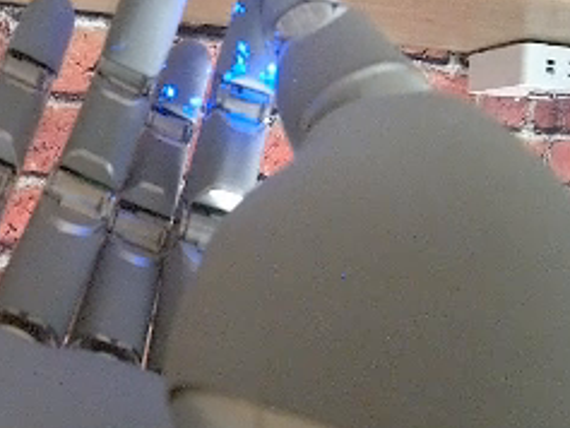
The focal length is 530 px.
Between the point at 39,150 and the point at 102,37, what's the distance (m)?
Roughly 0.113m

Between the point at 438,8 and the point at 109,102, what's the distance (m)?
Roughly 0.471m

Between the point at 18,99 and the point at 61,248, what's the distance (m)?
Roughly 0.033m

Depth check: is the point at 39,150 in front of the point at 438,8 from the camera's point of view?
Yes

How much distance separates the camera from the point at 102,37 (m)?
Roughly 0.469m

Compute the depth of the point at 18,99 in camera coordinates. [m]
Roughly 0.107m

